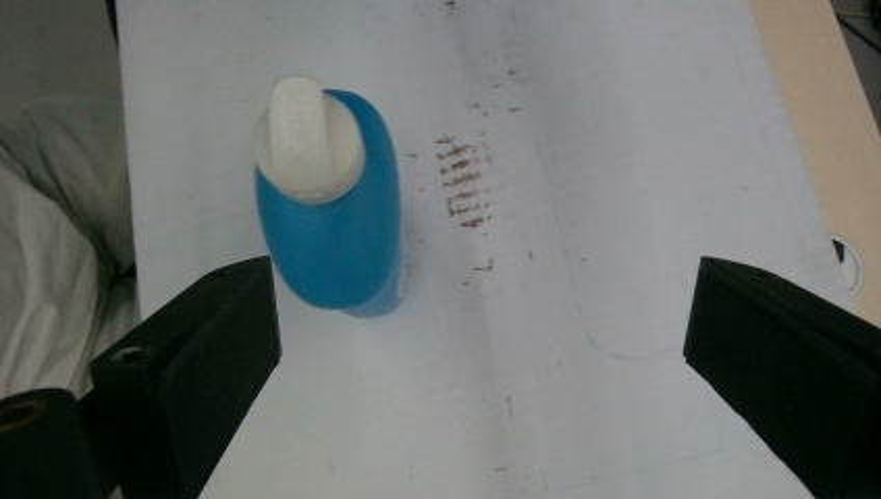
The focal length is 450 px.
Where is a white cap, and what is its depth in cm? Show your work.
Pixel: (306, 134)
Edges: (268, 110), (353, 183)
Span in the image = sqrt((353 - 268)^2 + (183 - 110)^2) = 112 px
Real span ≈ 3.2 cm
Depth = focal length * real span / span in the image = 450 * 3.2 / 112 = 12.9 cm
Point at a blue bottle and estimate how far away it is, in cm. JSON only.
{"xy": [329, 194], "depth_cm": 14.2}
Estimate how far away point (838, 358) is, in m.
0.063
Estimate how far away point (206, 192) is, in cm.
32.7
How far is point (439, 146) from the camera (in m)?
0.339
